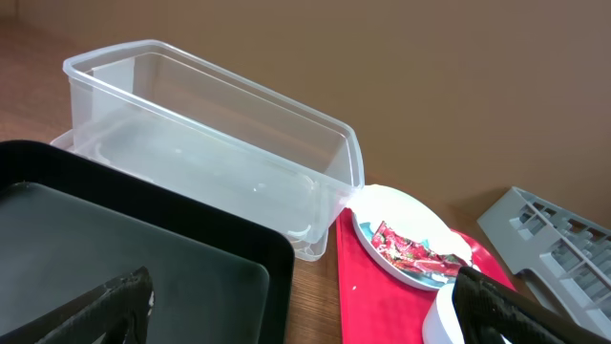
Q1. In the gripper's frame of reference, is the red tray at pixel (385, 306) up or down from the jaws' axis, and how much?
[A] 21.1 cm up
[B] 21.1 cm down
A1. B

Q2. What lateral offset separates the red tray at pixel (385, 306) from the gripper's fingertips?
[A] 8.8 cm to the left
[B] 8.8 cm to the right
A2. B

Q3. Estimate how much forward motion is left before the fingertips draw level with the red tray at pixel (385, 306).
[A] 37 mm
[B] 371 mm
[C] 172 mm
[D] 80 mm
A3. C

